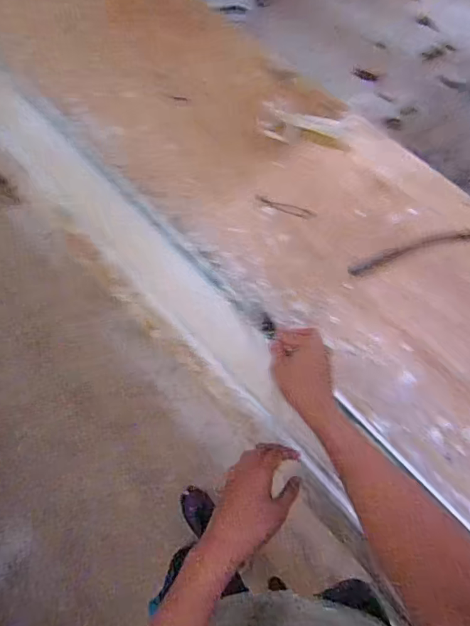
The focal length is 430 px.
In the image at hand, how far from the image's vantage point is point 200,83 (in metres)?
0.879

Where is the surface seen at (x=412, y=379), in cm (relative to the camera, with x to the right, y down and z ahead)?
(28.7, 10.7, 70.6)

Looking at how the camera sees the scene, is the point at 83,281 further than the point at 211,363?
Yes

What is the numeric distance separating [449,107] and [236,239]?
157.8 centimetres

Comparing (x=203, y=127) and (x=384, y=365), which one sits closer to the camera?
(x=384, y=365)

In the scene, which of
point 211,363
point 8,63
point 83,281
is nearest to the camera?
point 211,363

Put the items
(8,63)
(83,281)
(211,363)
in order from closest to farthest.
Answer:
(211,363) → (8,63) → (83,281)

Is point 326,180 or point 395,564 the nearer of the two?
point 395,564

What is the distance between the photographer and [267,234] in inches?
30.80

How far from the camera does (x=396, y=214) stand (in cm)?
80.2

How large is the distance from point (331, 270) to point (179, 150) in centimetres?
38.6

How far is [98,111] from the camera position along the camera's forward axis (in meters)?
0.847

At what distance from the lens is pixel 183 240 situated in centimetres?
71.4

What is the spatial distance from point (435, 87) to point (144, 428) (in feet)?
6.350

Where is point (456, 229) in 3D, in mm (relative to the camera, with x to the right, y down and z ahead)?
(411, -155, 797)

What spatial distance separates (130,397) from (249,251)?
994mm

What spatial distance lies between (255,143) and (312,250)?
0.839 ft

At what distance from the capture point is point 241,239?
78.1 cm

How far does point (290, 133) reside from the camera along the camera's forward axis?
0.852 meters

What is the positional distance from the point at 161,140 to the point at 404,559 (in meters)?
0.785

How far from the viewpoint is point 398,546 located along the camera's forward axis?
414 mm

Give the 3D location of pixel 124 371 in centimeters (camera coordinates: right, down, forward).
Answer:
(-41.0, 21.5, 160.0)

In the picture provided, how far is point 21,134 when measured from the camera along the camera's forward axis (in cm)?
76.8
